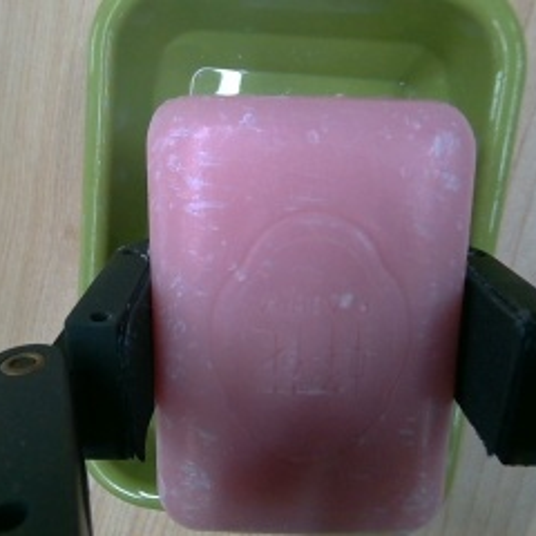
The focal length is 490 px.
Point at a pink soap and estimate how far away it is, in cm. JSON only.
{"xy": [311, 188], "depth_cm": 6.6}
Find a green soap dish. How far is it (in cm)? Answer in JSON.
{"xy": [400, 50], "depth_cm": 11.3}
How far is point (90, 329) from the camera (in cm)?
6.3
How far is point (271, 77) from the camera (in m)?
0.125
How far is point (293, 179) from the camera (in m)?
0.066
